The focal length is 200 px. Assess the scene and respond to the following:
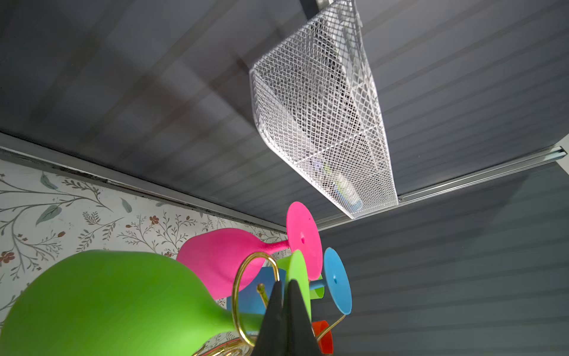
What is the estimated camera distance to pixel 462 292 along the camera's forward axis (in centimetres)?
63.7

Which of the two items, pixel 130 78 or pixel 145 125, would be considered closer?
pixel 130 78

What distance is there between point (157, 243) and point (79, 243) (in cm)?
12.1

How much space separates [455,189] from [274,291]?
89.4 centimetres

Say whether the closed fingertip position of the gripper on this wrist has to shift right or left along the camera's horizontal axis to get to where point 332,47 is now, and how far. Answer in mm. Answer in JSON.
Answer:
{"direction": "right", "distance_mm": 54}

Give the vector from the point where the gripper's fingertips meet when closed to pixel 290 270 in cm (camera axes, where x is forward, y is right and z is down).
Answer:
(0.6, 0.3, -0.7)

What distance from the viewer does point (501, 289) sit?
0.598 meters

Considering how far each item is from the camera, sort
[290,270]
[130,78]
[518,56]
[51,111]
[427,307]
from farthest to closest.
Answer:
[427,307] > [518,56] > [51,111] > [130,78] > [290,270]

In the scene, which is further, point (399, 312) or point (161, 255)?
point (399, 312)

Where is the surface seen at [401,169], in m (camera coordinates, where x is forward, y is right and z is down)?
(0.597, 0.350, -0.024)

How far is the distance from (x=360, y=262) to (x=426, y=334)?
0.893 feet

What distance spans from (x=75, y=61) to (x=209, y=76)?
14.7 centimetres

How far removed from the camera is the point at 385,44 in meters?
0.268

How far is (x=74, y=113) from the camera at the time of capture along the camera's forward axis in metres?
0.288

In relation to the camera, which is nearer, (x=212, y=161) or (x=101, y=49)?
(x=101, y=49)

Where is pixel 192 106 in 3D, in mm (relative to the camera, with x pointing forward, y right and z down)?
(307, -141, -103)

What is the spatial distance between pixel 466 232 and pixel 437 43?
2.207 feet

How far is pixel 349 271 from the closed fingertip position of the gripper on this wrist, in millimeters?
840

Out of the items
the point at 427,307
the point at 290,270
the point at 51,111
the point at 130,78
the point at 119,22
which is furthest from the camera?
the point at 427,307

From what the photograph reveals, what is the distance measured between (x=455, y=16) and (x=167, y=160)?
1.660 feet

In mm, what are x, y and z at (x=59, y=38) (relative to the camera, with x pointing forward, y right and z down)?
(211, -239, -139)

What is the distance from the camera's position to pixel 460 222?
2.286 feet

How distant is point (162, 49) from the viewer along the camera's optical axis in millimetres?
234

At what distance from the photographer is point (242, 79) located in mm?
284

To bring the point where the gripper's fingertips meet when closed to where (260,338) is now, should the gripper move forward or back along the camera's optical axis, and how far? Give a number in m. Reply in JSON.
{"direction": "back", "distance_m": 0.032}

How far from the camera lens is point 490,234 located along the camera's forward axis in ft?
2.130

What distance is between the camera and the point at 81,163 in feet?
1.172
